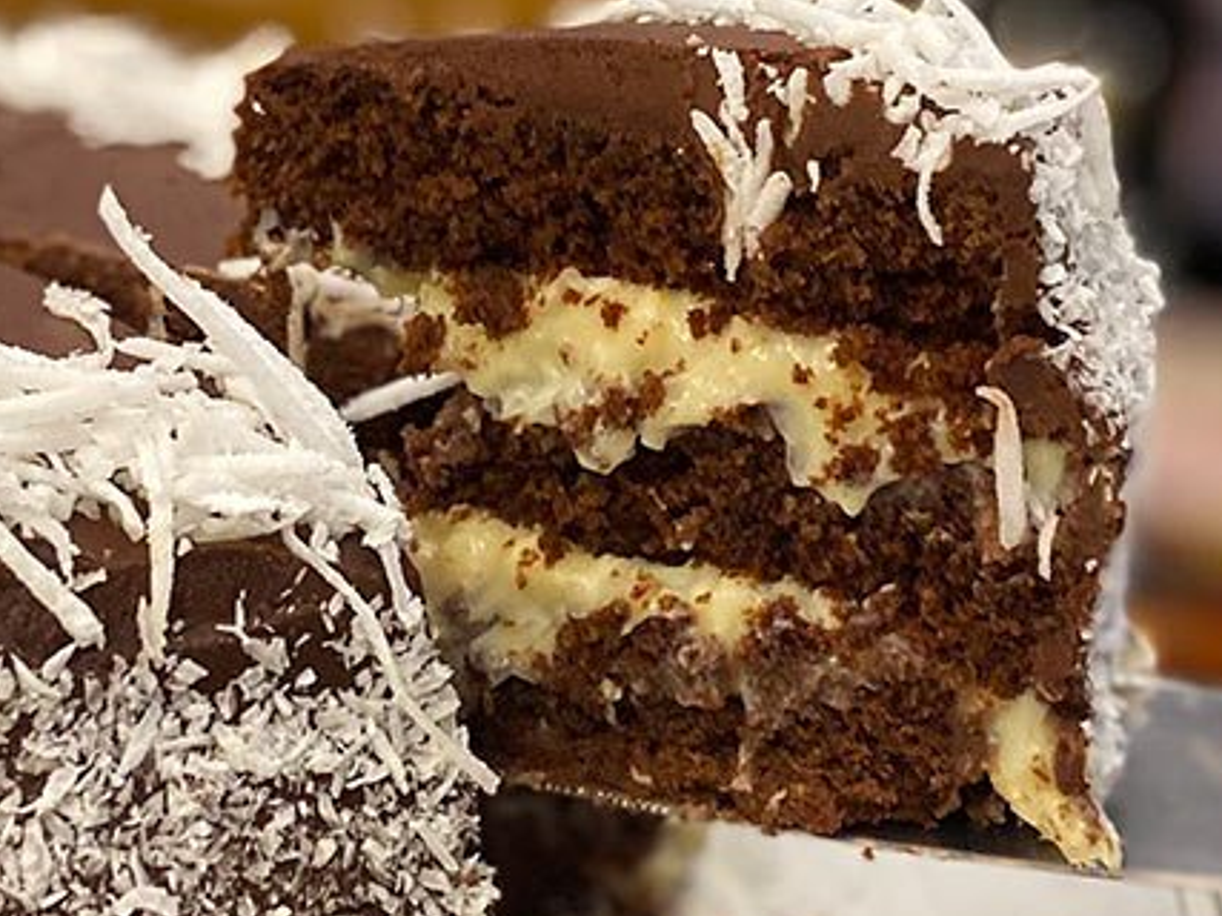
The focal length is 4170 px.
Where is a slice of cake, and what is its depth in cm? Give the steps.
Pixel: (751, 390)
Endpoints: (459, 38), (1111, 863)
Size in the image = √((1111 − 459)² + (863 − 38)²) = 1052 px
Physical size ≈ 12.5 cm
Depth = focal length × physical size / size in the image = 4170 × 12.5 / 1052 = 49.5 cm
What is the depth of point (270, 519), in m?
0.439
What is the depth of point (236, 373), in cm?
45.6
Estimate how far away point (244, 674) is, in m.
0.440
